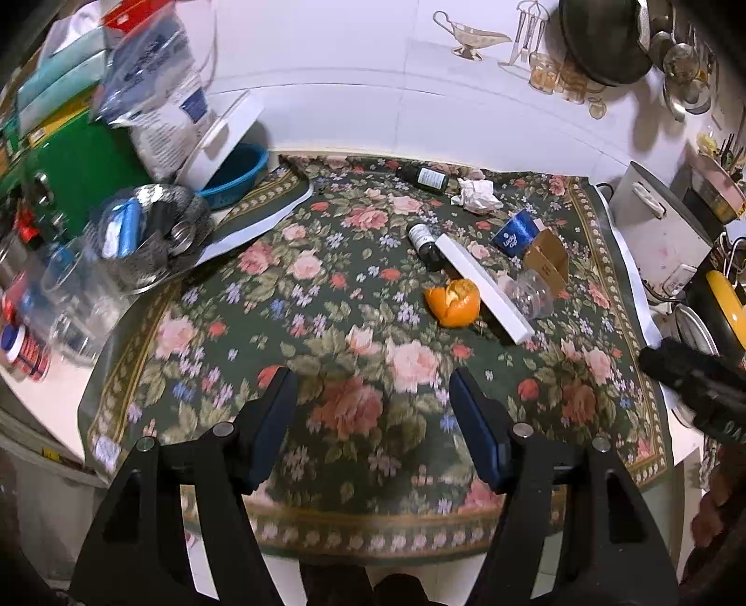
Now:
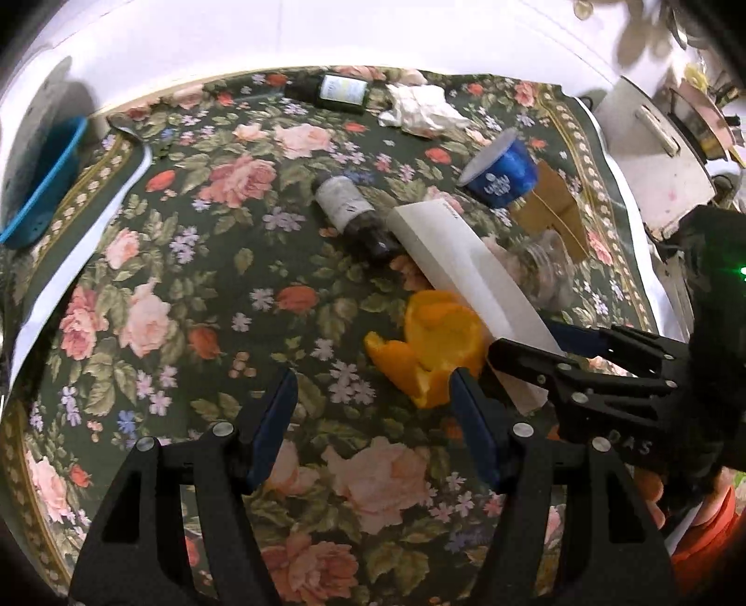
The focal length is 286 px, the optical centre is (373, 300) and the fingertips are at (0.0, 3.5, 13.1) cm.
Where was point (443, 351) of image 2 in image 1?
[459, 296]
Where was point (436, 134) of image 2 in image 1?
[484, 212]
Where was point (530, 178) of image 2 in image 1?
[529, 236]
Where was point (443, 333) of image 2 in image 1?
[459, 289]
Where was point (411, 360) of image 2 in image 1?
[444, 297]
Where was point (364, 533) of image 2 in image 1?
[393, 390]
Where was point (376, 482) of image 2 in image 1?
[408, 362]
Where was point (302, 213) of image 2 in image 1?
[400, 240]
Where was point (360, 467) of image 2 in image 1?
[402, 351]
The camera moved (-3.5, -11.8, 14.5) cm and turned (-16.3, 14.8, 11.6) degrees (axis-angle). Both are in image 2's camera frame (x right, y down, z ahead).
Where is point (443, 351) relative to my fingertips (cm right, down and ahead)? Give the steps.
Match in image 1: (459, 296)
Lens distortion: small
Corrected for the turn = (459, 296) rotated by (16.3, -14.8, -11.6) degrees = (374, 204)
Parallax in y = 204 - 351 = -147 px
Pixels from centre = 204 - 300 = -96 px
Depth = (focal length * move down - pixels from centre * move ahead) / parallax = (286 * (-11.8) - (-96) * 14.5) / (-147) = (-3374.8 - (-1392)) / (-147) = -1982.8 / (-147) = 13.5 cm
Right of the camera = (x - centre x) * depth / focal length = (443 - 373) * 13.5 / 286 = 3.3 cm
Down from the camera = (y - centre y) * depth / focal length = (351 - 300) * 13.5 / 286 = 2.4 cm
From the fingertips = (right, down, depth) - fingertips = (3.3, 2.4, 13.5) - (0.0, 3.5, 13.1) = (3.3, -1.1, 0.4) cm
Would closing now pinch that exact spot? maybe
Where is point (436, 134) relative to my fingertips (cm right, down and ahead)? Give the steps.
Match in image 1: (484, 212)
Lens distortion: too large to triangulate
Depth by eye: about 24.3 cm
Right of the camera: about 6.2 cm
Down from the camera: about -16.4 cm
From the fingertips = (right, down, depth) - fingertips = (6.2, -16.4, 24.3) - (0.0, 3.5, 13.1) = (6.2, -19.9, 11.2) cm
Would closing now pinch that exact spot? no
